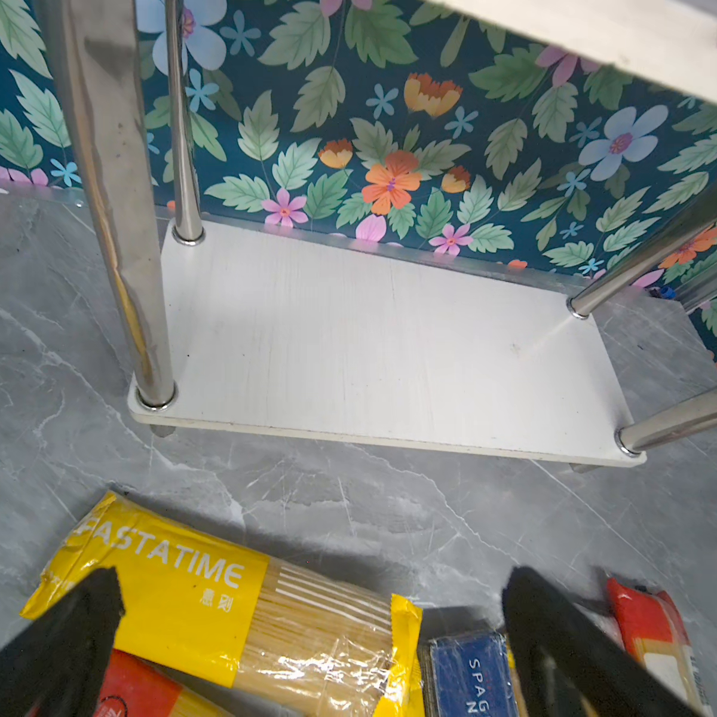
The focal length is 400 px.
Operator: Camera distance of the metal post @ 90,31? Reply in plain English.
Robot: The camera is 109 millimeters from the metal post @ 90,31.
Operator: Aligning with the metal post @ 90,31. Lateral correction? Vertical correction? Reply in plain English.
Robot: Shift it 60 millimeters to the left and 114 millimeters up.
Operator: Find: distance between gripper tips and the yellow Pastatime bag @ 190,578. Reply in plain English.
Robot: 228 millimeters.
